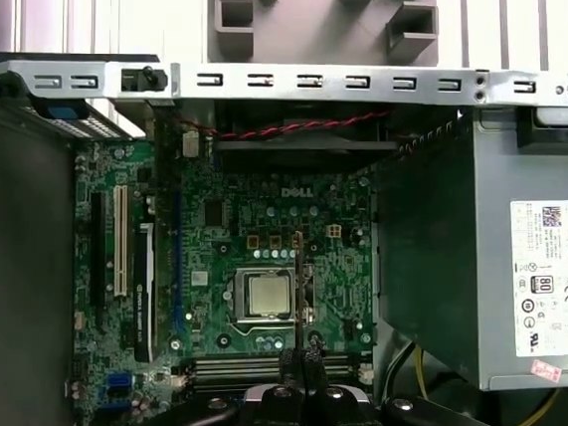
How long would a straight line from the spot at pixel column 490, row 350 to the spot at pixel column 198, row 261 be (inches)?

9in

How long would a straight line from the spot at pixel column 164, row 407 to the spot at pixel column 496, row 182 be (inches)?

11in

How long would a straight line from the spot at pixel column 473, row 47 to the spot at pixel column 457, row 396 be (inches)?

13in

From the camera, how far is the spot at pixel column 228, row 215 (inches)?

13in

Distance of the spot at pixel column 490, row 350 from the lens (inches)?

8in

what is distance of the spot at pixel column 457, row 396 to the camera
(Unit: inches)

14in

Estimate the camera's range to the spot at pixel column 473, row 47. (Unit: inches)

14in

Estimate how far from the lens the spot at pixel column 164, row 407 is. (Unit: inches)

12in

